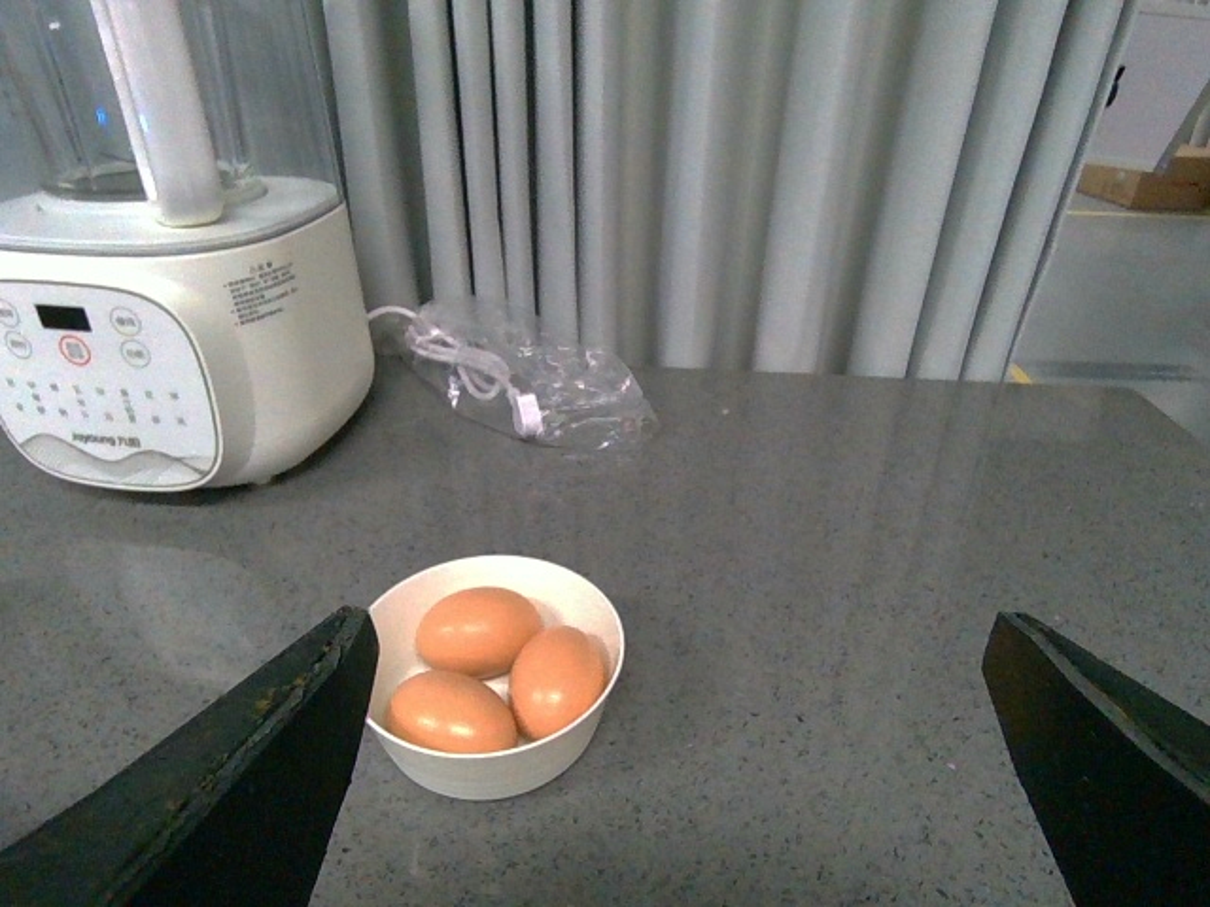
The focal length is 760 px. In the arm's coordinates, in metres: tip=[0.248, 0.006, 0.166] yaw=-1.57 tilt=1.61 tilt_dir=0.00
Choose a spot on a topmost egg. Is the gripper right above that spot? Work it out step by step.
Topmost egg: pixel (473, 633)
Spot straight below the gripper: below the image
Error right in the image ≈ -0.071 m
Error up in the image ≈ 0.187 m
Image right, in the arm's axes = (cos(yaw), sin(yaw)) = (cos(-1.57), sin(-1.57)) = (0.001, -1.000)
Image up, in the arm's axes = (-sin(yaw), cos(yaw)) = (1.000, 0.001)
Move = error right · image right + error up · image up = -0.071 · (0.001, -1.000) + 0.187 · (1.000, 0.001) = (0.187, 0.071) m
Target = tip + move = (0.248, 0.006) + (0.187, 0.071) = (0.435, 0.077) m
Distance to move = √(0.187² + 0.071²) = 0.200 m
Lined up (within 0.02 m)? 0.200 ≥ 0.02, so no
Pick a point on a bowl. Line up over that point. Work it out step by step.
Bowl: pixel (560, 594)
Spot straight below the gripper: below the image
Error right in the image ≈ -0.034 m
Error up in the image ≈ 0.216 m
Image right, in the arm's axes = (cos(yaw), sin(yaw)) = (cos(-1.57), sin(-1.57)) = (0.001, -1.000)
Image up, in the arm's axes = (-sin(yaw), cos(yaw)) = (1.000, 0.001)
Move = error right · image right + error up · image up = -0.034 · (0.001, -1.000) + 0.216 · (1.000, 0.001) = (0.216, 0.034) m
Target = tip + move = (0.248, 0.006) + (0.216, 0.034) = (0.464, 0.040) m
Distance to move = √(0.216² + 0.034²) = 0.219 m
Lined up before moving (within 0.02 m)? 0.219 ≥ 0.02, so no
